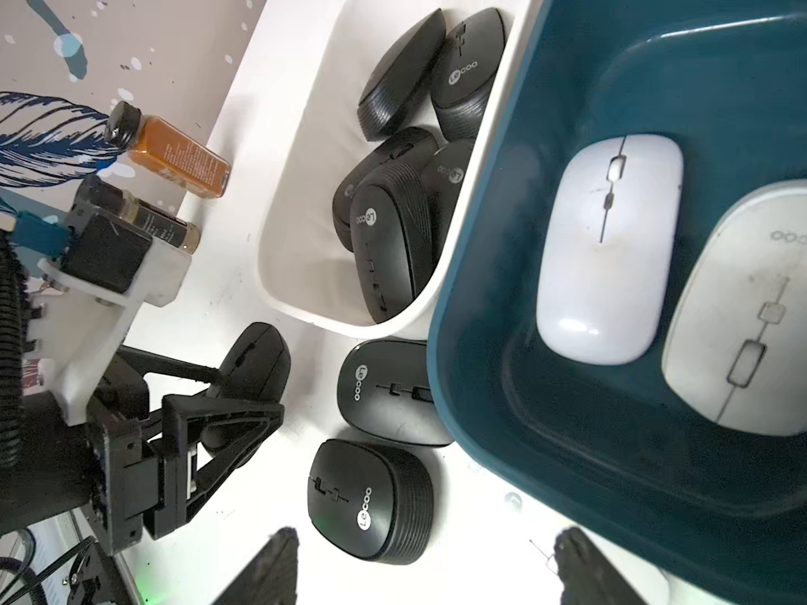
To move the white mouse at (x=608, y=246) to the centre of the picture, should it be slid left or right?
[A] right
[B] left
B
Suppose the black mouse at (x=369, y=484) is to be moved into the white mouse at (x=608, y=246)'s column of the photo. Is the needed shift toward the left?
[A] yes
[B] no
B
